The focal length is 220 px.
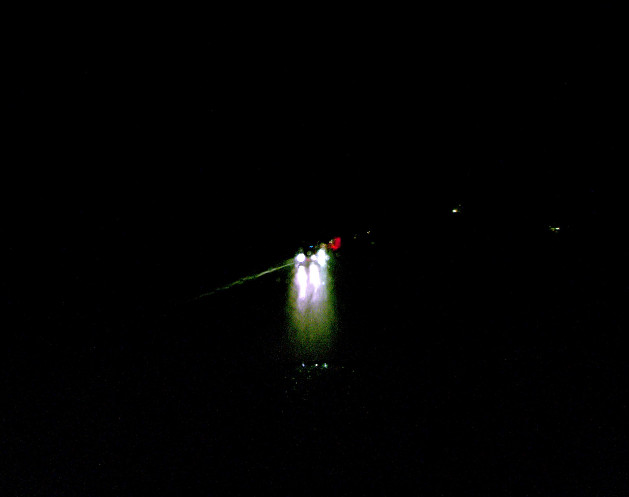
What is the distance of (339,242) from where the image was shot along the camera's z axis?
79873 mm

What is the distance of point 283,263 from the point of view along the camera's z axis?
1052 inches

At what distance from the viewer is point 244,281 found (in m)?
12.1

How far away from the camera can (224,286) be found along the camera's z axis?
1077 cm

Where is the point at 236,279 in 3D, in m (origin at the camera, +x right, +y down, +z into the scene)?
(-4.84, 1.76, 13.50)

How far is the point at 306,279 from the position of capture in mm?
12690

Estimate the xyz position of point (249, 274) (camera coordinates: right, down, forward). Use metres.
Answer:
(-4.98, 1.77, 16.57)

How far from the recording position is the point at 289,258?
34.9 meters

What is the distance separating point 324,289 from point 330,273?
5.82m

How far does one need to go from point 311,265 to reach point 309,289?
1339 centimetres

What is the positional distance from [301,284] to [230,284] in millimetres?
3874

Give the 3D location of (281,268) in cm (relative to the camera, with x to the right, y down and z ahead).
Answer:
(-319, 165, 2061)

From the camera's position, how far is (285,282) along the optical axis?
11.8 m

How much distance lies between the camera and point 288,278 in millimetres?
13167

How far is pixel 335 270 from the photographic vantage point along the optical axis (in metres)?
16.4
